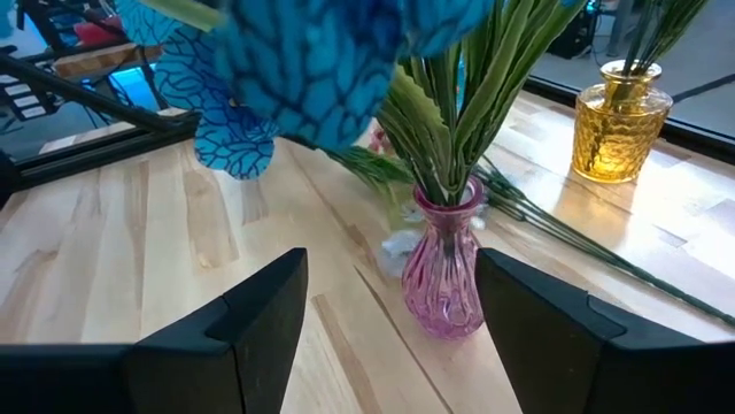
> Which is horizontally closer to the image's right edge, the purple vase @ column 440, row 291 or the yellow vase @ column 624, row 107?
the yellow vase
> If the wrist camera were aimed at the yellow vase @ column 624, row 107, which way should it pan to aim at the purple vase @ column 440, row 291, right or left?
left
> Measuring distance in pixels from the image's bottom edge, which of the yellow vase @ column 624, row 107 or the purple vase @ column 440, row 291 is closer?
the purple vase
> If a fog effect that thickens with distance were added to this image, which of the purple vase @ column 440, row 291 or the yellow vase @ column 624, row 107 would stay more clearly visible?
the purple vase
